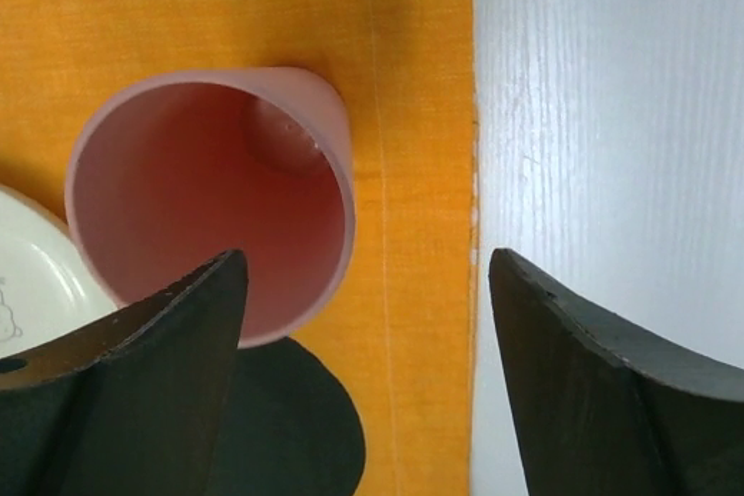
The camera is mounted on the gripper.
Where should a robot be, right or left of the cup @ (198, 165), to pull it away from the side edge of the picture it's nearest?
right

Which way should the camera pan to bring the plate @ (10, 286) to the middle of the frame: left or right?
left

